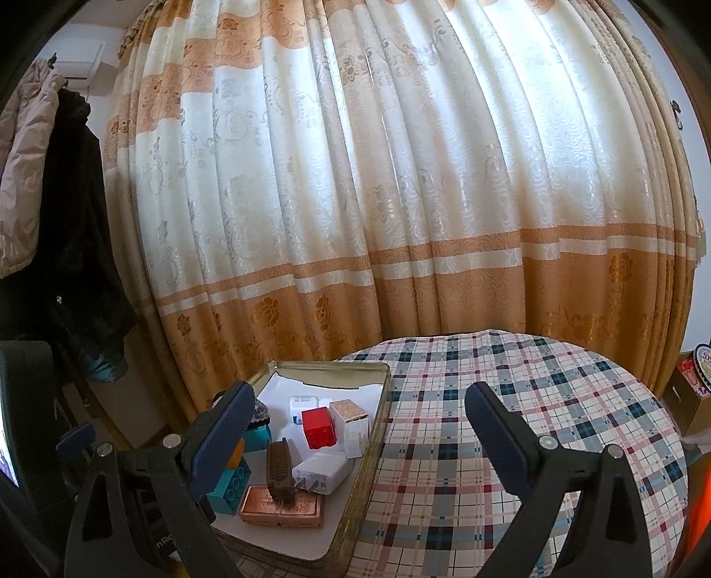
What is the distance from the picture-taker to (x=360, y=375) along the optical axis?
0.393 m

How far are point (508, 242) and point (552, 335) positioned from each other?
24.6 cm

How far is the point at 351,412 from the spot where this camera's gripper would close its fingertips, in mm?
144

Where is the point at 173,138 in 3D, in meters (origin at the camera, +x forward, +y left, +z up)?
(0.668, 0.661, 0.598)

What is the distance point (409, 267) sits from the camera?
1.842 feet

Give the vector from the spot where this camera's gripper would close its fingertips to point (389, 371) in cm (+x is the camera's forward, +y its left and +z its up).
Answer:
(22.3, -3.9, -4.8)

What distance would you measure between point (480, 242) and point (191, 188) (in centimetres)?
78.8

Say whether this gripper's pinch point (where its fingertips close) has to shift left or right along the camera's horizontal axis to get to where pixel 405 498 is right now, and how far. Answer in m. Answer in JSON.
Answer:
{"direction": "right", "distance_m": 0.043}

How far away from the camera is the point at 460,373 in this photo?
0.394 metres

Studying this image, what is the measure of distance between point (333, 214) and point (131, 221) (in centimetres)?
86.1

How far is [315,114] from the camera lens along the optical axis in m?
0.534

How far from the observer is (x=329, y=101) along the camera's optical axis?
1.571 ft

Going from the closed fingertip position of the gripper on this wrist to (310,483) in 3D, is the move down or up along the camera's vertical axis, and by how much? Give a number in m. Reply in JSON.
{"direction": "down", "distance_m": 0.118}

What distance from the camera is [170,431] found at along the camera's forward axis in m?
1.108

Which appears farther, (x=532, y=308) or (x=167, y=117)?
(x=167, y=117)

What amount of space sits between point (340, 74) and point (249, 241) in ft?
1.601

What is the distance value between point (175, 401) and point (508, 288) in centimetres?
137.3

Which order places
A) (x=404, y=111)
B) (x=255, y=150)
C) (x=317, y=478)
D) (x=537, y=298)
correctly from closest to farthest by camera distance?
(x=317, y=478) < (x=404, y=111) < (x=537, y=298) < (x=255, y=150)

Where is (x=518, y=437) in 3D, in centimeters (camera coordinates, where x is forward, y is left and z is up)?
(6.6, -4.9, -4.0)

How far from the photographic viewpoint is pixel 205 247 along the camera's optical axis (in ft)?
2.303

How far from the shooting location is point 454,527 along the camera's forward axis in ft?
0.534

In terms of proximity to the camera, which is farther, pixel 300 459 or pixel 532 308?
pixel 532 308

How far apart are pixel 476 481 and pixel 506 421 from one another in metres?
0.194

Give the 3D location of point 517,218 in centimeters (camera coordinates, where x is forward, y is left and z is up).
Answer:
(43.0, -29.6, 16.5)

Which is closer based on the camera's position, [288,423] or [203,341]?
[288,423]

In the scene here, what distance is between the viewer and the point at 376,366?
37.6cm

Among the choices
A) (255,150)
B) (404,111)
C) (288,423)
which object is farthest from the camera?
(255,150)
